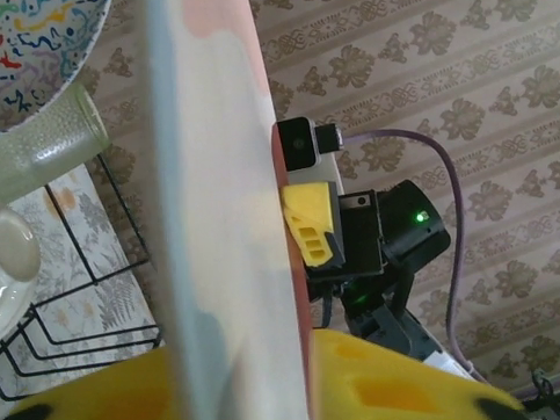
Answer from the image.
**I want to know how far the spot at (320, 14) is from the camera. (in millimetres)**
Roughly 682 mm from the viewpoint.

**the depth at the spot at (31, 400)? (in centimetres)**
The spot at (31, 400) sits about 6.5 cm away.

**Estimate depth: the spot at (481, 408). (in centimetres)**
The camera is 6.4 cm from the spot at (481, 408).

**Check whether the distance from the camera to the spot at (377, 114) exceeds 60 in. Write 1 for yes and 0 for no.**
0

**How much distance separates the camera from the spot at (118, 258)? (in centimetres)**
I'd estimate 64.5 cm.

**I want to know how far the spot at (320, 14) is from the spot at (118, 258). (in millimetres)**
475 mm

